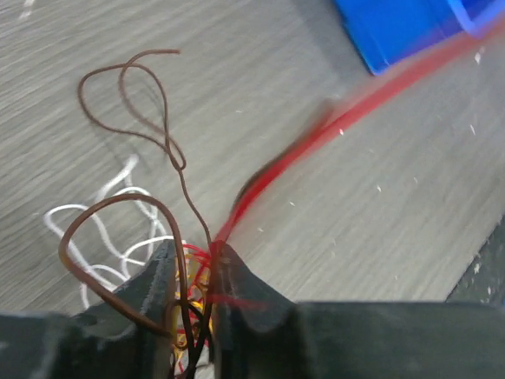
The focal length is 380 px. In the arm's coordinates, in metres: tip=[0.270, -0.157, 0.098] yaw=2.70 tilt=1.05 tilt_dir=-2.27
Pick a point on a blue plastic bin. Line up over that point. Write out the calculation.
Blue plastic bin: pixel (397, 23)
Spot straight below the gripper: (140, 248)
Gap right in the picture ≈ 0.188 m
Gap up in the picture ≈ 0.172 m
Picture right, in the arm's axes = (cos(yaw), sin(yaw)) = (cos(2.70), sin(2.70)) = (-0.904, 0.427)
Picture up, in the arm's axes = (-sin(yaw), cos(yaw)) = (-0.427, -0.904)
Move = gap right × picture right + gap up × picture up = 0.188 × (-0.904, 0.427) + 0.172 × (-0.427, -0.904) = (-0.243, -0.075) m
Goal = tip + move = (0.270, -0.157) + (-0.243, -0.075) = (0.027, -0.232) m
Distance to move = √((-0.243)² + (-0.075)²) = 0.254 m
Lined up to begin with (within 0.02 m)? 0.254 ≥ 0.02, so no
